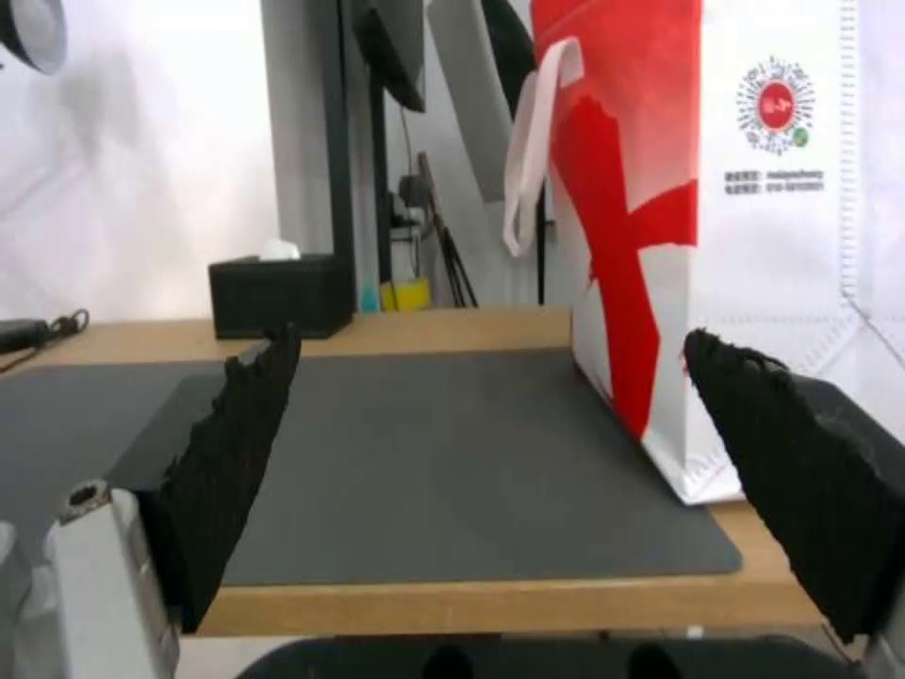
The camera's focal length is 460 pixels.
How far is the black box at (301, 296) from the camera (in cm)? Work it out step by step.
Actual size ~ 22.7 cm
Edge pixels: (211, 296), (354, 296)
Size in the image = 354 - 211 = 143 px
Distance = focal length * actual size / size in the image = 460 * 22.7 / 143 = 73.0 cm
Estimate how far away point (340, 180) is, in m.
0.909
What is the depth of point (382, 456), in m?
0.385
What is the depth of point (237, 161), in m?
0.862
